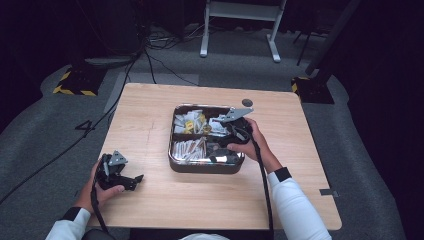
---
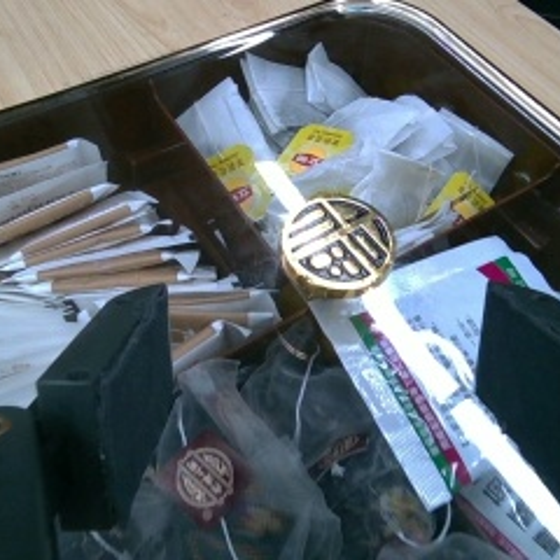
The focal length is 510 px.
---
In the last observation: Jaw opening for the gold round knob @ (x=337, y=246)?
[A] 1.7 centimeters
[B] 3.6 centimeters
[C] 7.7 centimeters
B
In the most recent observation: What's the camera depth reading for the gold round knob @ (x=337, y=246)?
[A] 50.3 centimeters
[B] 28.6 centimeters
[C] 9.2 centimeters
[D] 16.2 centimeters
D
